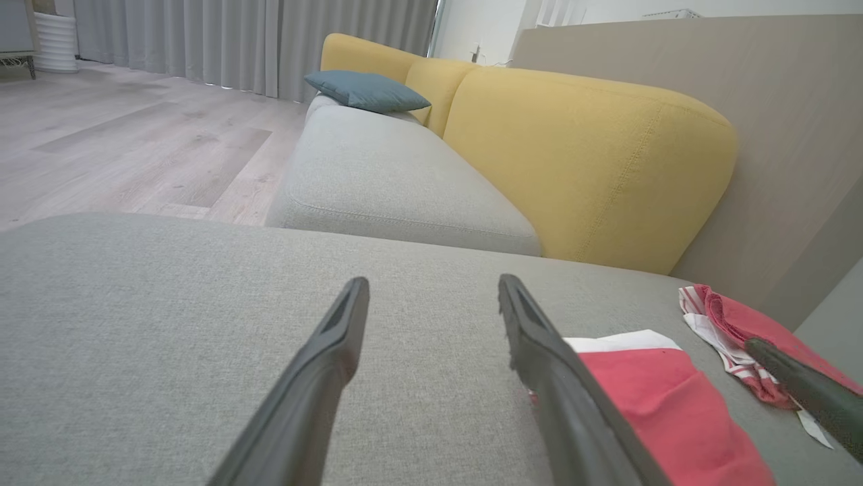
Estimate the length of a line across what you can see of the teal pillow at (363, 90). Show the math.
Physical size ≈ 65.1 cm
Opposite edges: (304, 78), (430, 104)
Size in the image = √((430 − 304)² + (104 − 78)²) = 129 px
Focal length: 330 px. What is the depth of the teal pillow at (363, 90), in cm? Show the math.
Distance from the camera = focal length × physical size ÷ size in the image = 330 × 65.1 ÷ 129 = 166.5 cm
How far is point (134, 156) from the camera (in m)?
1.301
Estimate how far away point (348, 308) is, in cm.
9.0
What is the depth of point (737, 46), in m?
0.708
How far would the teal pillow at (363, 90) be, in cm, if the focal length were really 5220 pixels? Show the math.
Distance from the camera = focal length × physical size ÷ size in the image = 5220 × 65.1 ÷ 129 = 2634.3 cm
